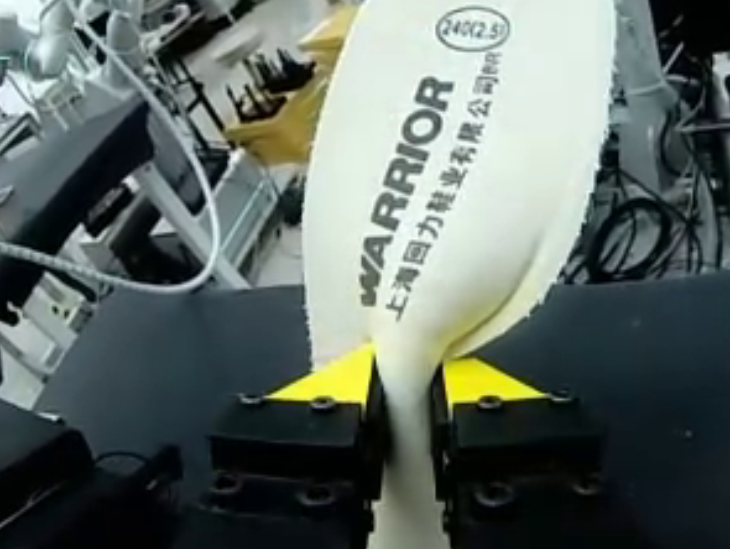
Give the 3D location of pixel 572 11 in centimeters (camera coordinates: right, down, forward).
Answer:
(4.6, -5.7, 9.9)

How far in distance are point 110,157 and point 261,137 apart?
1056mm

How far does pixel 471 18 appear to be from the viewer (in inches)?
4.25

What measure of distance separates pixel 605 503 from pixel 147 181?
1.470 m

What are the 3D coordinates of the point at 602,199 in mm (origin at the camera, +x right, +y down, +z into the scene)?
(560, -163, 1140)

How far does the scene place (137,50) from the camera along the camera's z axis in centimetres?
156.7

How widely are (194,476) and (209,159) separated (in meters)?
1.631

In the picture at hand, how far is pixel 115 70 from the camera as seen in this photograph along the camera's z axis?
1.592 m

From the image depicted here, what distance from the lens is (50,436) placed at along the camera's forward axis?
162 mm

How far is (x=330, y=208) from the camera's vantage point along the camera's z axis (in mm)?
125

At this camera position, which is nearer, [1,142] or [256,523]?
[256,523]

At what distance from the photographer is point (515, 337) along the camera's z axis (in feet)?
1.017

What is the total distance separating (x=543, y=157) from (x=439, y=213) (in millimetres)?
25

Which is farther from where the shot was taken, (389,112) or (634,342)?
(634,342)

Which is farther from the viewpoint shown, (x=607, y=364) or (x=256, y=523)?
(x=607, y=364)

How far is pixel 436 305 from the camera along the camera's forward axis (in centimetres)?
11.0

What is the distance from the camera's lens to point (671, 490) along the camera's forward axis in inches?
8.11
